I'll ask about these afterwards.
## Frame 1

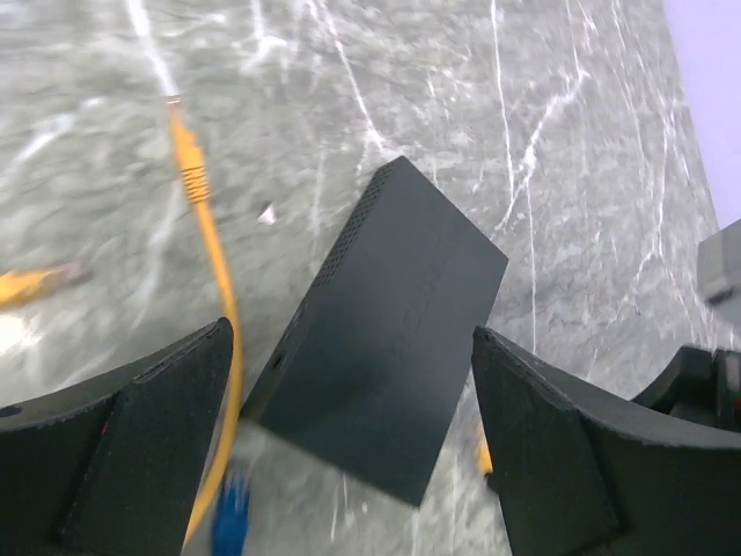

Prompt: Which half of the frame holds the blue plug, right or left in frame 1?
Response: left

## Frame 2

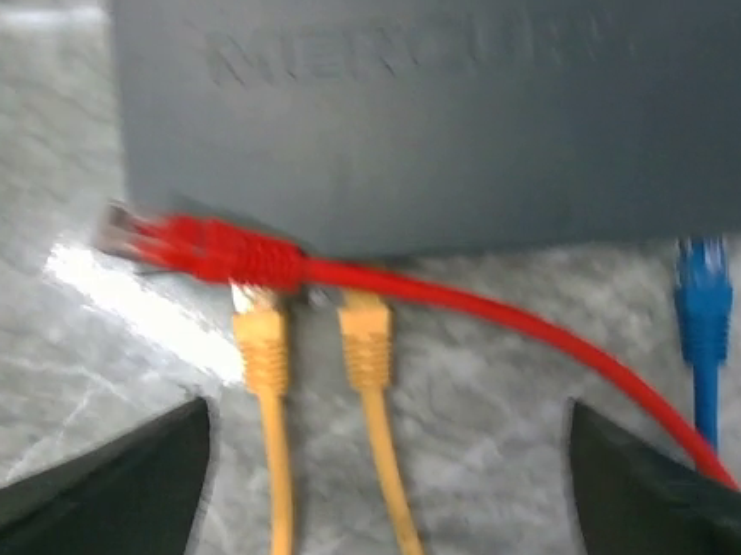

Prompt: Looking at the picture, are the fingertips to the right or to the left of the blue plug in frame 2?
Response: left

